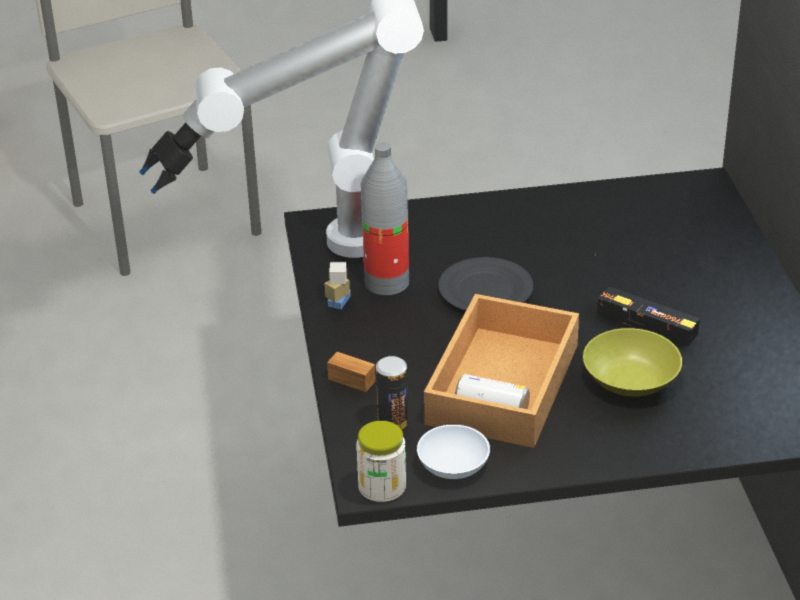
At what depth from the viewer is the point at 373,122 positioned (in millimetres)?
3191

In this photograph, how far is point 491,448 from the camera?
2879mm

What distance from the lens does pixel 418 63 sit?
17.384 ft

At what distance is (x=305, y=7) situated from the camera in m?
5.629

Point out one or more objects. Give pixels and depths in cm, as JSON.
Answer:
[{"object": "bottle", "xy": [385, 224], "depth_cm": 314.4}, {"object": "can", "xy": [392, 391], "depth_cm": 285.8}]

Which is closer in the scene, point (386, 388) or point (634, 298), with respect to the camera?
point (386, 388)

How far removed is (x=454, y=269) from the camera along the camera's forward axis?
3284 millimetres

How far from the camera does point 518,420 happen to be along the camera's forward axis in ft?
9.362

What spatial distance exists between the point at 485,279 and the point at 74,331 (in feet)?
4.502

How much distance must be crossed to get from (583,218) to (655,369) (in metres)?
0.514

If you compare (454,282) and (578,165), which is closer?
(454,282)

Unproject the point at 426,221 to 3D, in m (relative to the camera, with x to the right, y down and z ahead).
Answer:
(0.055, -0.163, 3.446)

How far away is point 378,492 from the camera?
2.758 m

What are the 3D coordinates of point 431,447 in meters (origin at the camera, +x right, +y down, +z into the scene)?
(0.054, 0.254, 2.862)

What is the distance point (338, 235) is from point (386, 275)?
0.609ft

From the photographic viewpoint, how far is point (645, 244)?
3.363m

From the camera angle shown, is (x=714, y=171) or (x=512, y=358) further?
(x=714, y=171)

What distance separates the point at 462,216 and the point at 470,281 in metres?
0.236
